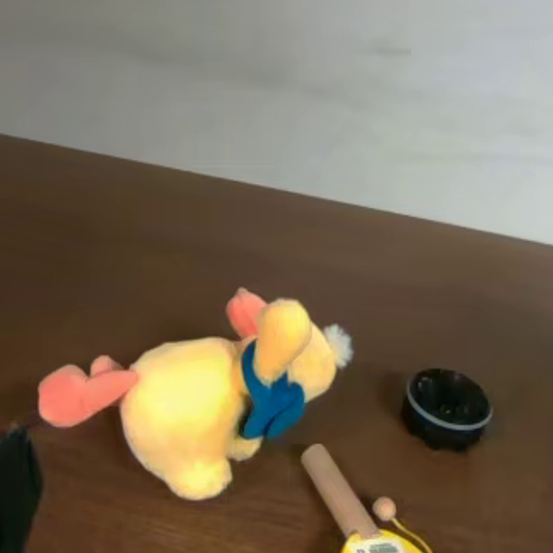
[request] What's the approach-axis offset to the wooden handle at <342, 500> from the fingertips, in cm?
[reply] Approx. 12.4 centimeters.
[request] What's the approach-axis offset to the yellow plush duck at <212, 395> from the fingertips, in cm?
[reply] Approx. 13.9 centimeters.
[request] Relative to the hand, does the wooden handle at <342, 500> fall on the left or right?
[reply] The wooden handle at <342, 500>? right.
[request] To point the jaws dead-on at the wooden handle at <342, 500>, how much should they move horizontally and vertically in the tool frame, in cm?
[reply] Shift 1.9 centimeters right and 15.7 centimeters down.
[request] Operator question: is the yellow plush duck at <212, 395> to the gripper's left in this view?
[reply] yes
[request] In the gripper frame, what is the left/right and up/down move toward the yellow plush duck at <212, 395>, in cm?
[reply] It's 4.4 centimeters left and 10.3 centimeters down.
